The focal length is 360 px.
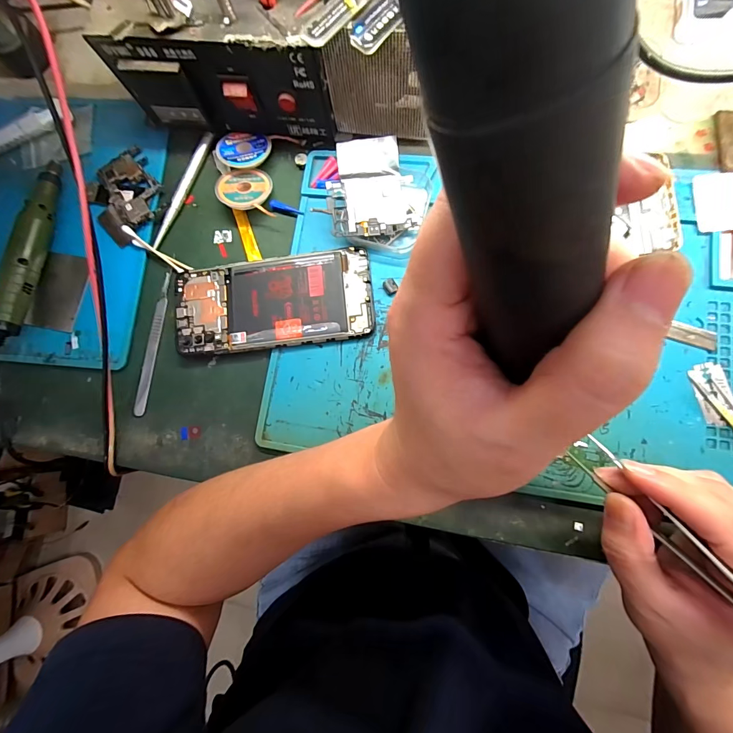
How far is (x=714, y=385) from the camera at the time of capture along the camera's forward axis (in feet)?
0.80

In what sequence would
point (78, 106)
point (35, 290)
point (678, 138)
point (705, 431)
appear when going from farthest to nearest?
point (78, 106) > point (35, 290) > point (678, 138) > point (705, 431)

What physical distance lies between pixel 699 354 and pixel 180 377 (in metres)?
0.38

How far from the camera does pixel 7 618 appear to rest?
0.96 metres

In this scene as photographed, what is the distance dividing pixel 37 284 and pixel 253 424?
22.4 centimetres

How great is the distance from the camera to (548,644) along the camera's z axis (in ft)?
1.48

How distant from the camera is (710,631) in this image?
171 millimetres

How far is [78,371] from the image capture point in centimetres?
30.0

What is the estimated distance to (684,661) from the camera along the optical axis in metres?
0.19

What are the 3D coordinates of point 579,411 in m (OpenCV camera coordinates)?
(0.051, 0.011, 0.086)

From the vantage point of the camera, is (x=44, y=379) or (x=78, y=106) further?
(x=78, y=106)

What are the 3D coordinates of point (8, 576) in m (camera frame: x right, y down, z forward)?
(-0.964, 0.566, 0.969)

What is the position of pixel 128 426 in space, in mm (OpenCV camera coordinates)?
(-189, 47, 286)

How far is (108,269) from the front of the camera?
0.989 feet

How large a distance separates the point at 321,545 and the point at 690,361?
449mm

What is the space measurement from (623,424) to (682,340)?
7.3 centimetres

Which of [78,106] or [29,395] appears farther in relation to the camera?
[78,106]

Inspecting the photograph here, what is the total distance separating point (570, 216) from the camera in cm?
6.9

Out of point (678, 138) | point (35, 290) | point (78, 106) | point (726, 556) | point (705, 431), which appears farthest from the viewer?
point (78, 106)

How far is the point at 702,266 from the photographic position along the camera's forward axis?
0.26 meters

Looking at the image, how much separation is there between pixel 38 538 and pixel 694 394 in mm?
1467

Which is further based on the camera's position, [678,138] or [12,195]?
[12,195]

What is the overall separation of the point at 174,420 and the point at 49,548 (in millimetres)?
1196
